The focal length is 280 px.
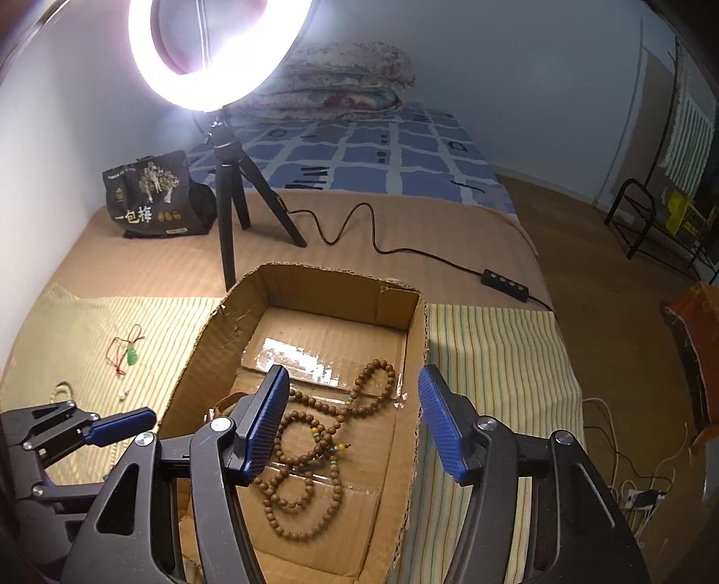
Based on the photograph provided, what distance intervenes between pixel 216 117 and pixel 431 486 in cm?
40.7

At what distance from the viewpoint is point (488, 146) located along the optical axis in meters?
1.24

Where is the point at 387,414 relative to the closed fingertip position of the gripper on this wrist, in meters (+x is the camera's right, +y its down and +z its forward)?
(0.028, 0.064, 0.094)

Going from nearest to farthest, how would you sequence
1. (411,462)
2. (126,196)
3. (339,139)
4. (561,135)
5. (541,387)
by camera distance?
(411,462) → (541,387) → (126,196) → (339,139) → (561,135)

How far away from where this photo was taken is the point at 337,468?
0.19 m

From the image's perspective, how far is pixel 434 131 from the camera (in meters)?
0.83

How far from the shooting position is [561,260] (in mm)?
885

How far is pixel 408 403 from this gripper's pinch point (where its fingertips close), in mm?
95

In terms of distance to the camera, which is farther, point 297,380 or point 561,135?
point 561,135

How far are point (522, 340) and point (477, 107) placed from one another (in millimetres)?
1405

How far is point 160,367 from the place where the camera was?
24.7cm

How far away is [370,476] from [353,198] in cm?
41.0

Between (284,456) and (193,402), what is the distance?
0.09 m

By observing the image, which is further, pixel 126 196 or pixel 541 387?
pixel 126 196

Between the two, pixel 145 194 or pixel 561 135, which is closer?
pixel 145 194

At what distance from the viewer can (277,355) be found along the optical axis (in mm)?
255

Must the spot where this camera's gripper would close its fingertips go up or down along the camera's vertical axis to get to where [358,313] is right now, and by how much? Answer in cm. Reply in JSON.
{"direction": "up", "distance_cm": 2.2}

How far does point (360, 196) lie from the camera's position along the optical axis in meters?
0.46

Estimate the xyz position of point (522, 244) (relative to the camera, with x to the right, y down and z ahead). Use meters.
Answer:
(0.282, -0.090, 0.394)

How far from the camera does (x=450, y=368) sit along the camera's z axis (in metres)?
0.25

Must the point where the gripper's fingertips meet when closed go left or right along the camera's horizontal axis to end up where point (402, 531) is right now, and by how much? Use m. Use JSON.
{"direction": "right", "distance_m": 0.027}

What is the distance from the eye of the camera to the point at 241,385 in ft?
0.78

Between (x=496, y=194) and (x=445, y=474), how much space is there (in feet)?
1.80

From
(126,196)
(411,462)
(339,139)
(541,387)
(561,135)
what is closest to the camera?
(411,462)

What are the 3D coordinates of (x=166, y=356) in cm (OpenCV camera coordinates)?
(-21.2, 6.5, 25.7)

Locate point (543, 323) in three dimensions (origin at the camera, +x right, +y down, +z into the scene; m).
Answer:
(0.234, 0.030, 0.281)

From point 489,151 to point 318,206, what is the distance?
4.429 ft
